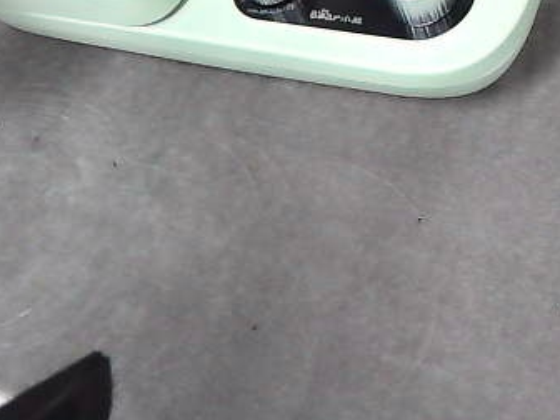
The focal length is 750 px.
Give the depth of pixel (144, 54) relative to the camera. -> 0.455 m from the camera.
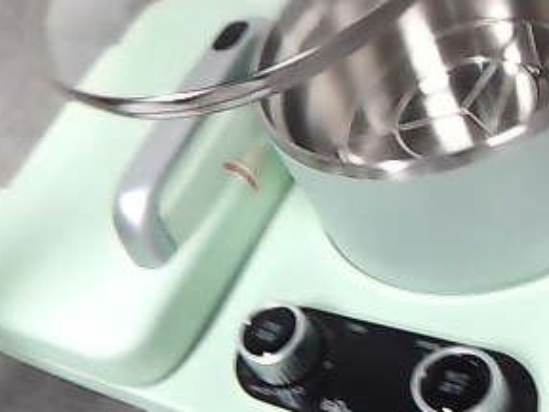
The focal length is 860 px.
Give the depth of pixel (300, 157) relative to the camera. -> 0.350 m from the camera.
